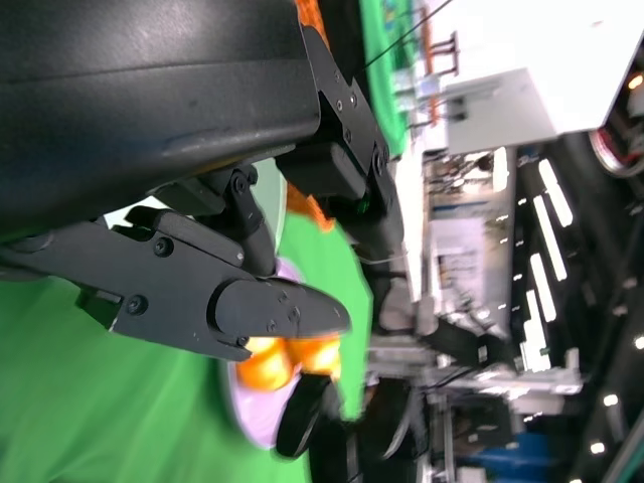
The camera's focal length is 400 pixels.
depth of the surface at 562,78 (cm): 194.4
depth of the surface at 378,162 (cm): 14.0
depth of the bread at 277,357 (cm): 38.1
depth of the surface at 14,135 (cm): 4.8
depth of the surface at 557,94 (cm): 200.6
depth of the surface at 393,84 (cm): 101.1
